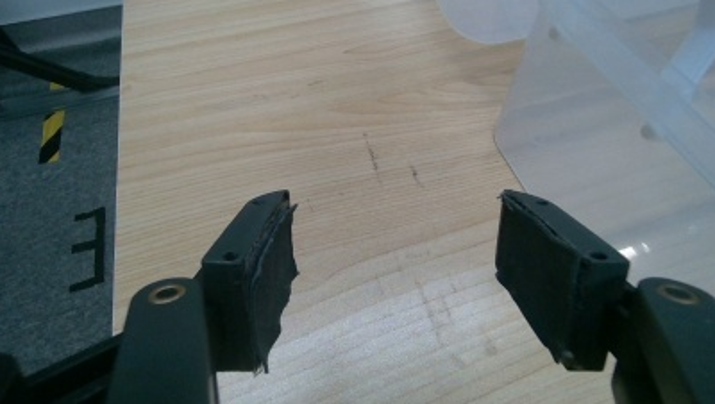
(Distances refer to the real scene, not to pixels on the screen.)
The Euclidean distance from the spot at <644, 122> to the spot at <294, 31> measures 0.246 m.
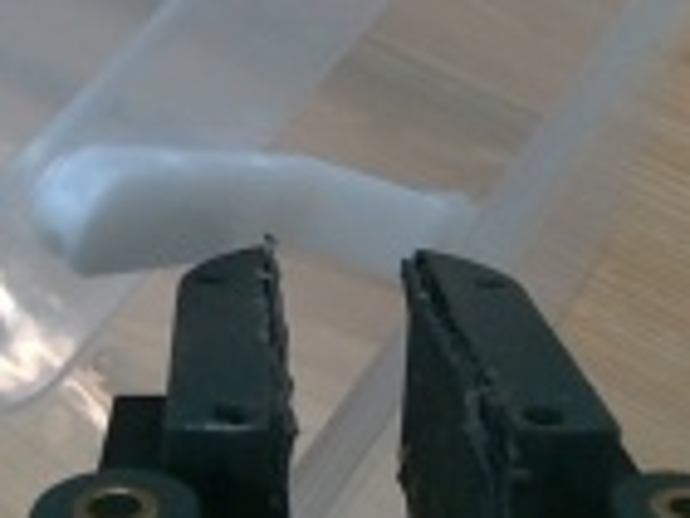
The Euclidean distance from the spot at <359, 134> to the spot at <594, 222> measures 0.055 m.
